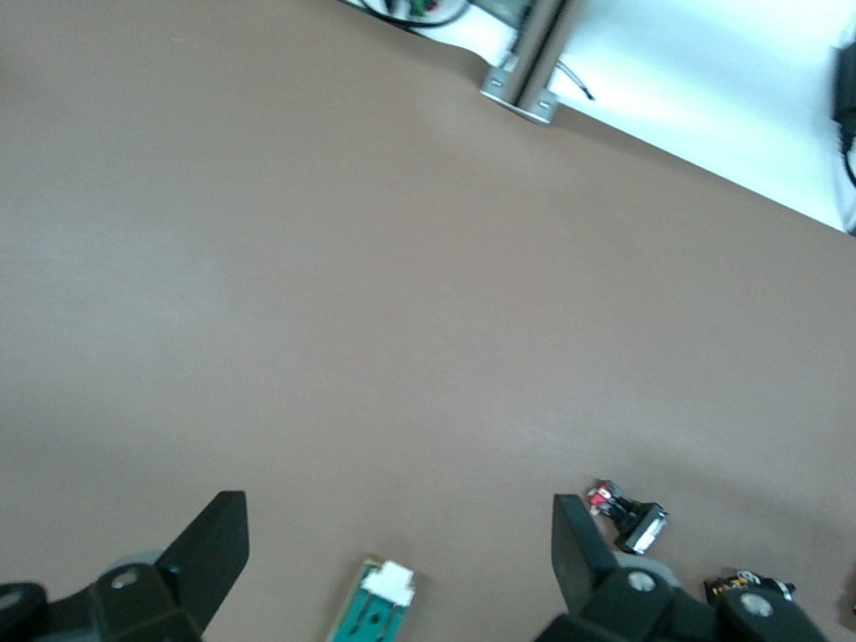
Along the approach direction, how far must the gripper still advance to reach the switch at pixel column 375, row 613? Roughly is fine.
Around 23 cm
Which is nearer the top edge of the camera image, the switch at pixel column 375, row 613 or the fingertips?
The fingertips
